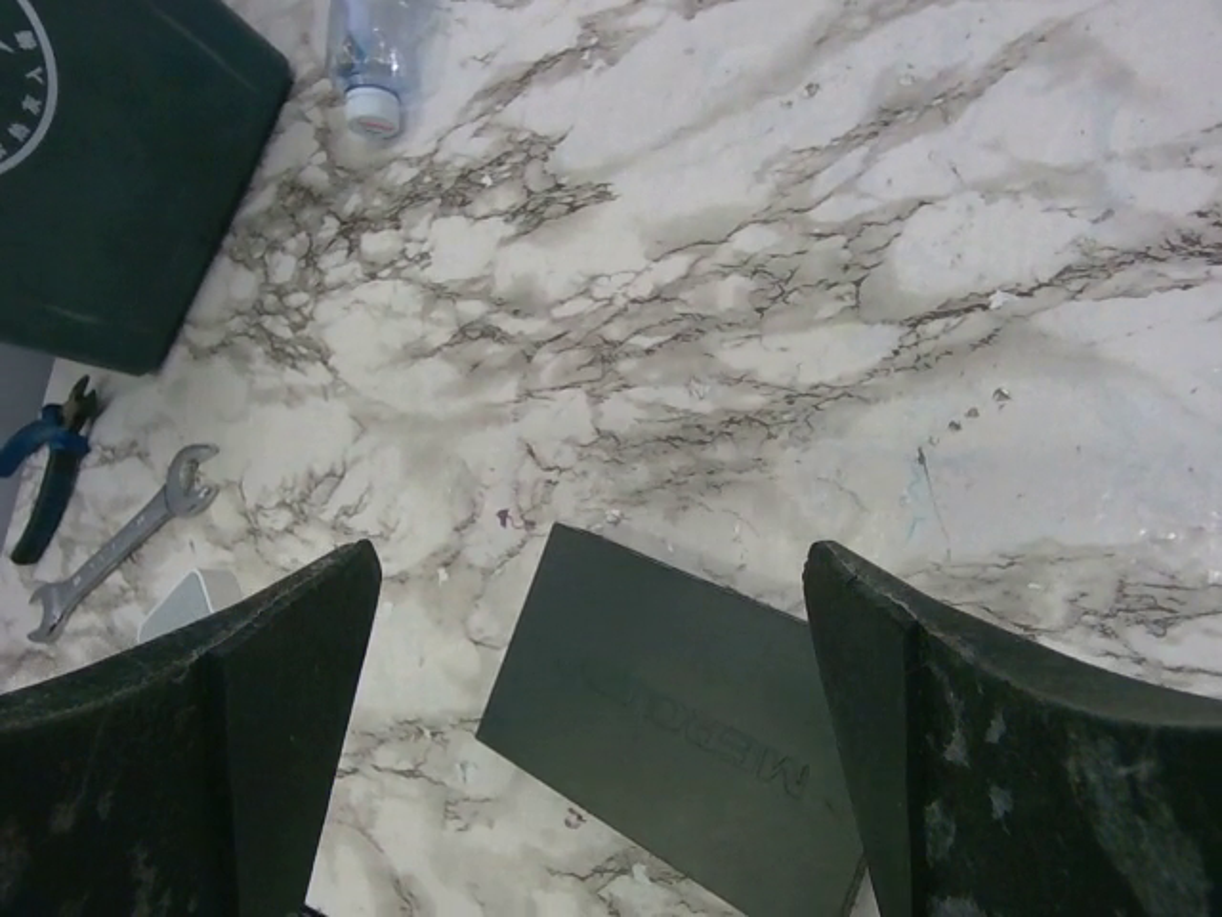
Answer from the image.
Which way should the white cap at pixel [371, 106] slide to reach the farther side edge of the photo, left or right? Right.
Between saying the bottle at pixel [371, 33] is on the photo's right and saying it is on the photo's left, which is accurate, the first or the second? The second.
